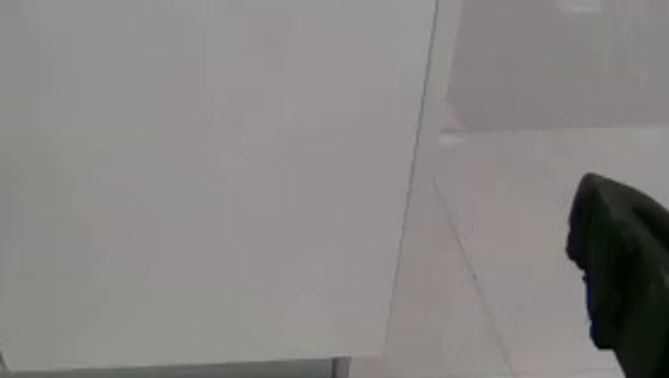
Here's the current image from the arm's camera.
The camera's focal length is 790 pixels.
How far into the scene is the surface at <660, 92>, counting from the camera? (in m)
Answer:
1.366
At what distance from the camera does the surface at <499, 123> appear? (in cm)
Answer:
135.3
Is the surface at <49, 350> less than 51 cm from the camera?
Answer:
No.
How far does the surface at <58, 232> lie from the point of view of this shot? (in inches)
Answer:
25.2
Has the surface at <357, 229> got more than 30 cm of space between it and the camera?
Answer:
Yes.
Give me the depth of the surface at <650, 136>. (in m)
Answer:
1.283
